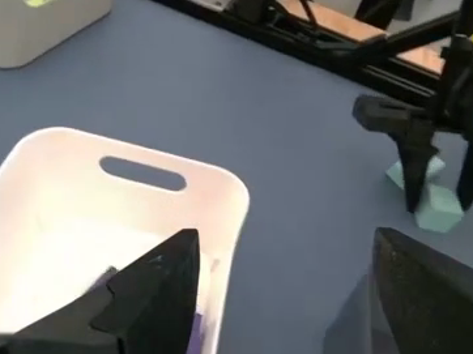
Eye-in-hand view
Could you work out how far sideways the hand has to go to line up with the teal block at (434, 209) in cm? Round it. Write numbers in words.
right: sixteen centimetres
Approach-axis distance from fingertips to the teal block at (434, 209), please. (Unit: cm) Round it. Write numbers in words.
twenty-five centimetres
